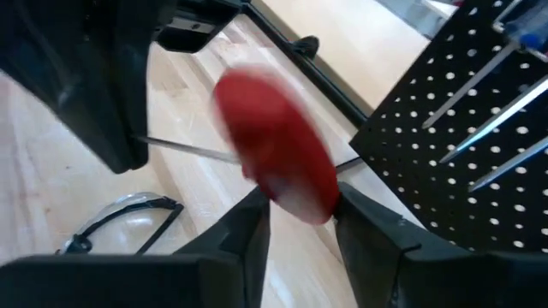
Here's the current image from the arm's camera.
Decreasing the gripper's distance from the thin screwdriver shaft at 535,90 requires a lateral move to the right.
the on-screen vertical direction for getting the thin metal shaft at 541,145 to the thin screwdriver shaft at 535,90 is up
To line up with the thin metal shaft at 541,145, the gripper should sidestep right.
